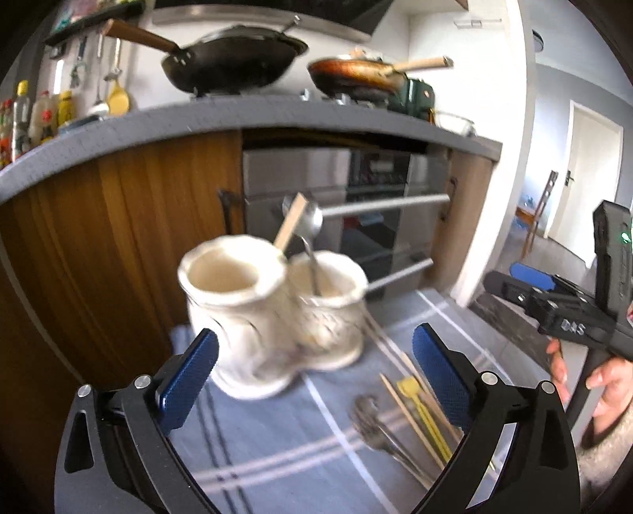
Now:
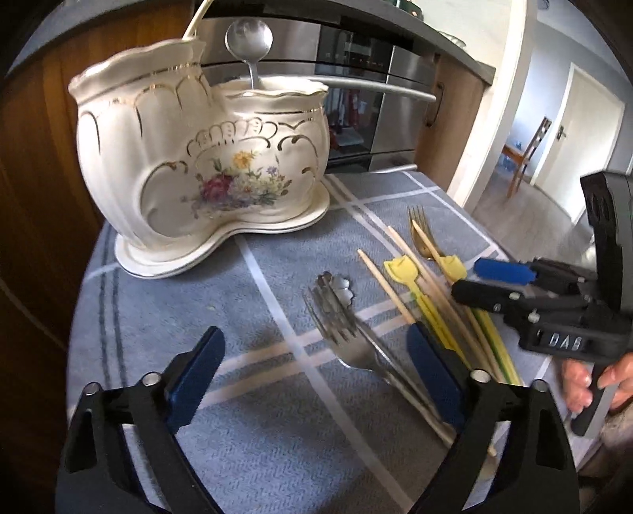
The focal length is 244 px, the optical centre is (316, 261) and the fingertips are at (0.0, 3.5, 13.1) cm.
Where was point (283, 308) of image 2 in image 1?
[333, 417]
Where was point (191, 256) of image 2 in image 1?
[272, 386]
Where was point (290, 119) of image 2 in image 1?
[342, 313]
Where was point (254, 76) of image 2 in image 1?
[311, 255]
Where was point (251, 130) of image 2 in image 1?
[317, 320]
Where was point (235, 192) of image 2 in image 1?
[303, 352]
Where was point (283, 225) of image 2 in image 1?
[332, 364]
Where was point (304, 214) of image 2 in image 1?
[346, 354]
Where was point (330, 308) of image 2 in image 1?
[362, 417]
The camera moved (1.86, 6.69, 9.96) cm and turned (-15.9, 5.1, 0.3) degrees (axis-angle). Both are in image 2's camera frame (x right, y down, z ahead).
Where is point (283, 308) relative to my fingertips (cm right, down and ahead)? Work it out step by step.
Same point in image 1: (333, 417)
Lens distortion: too large to triangulate
Depth by eye: about 15.8 cm
Right of the camera = (x - centre x) * depth / focal length = (283 - 316) * 15.8 / 244 = -2.1 cm
Down from the camera = (y - centre y) * depth / focal length = (308 - 261) * 15.8 / 244 = 3.0 cm
From the fingertips = (right, down, depth) - fingertips = (-2.1, 3.0, 15.8) - (0.0, 3.5, 13.1) = (-2.1, -0.5, 2.7) cm
Between the fingers? no
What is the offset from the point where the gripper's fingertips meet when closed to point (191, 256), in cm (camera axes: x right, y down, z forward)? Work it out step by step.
Same point in image 1: (272, 386)
Lens distortion: too large to triangulate
Depth by eye: about 14.7 cm
Right of the camera: about -8.3 cm
Down from the camera: about -0.3 cm
From the fingertips = (right, down, depth) - fingertips = (-8.3, -0.3, 14.7) - (0.0, 3.5, 13.1) = (-8.3, -3.8, 1.6) cm
Between the fingers? no
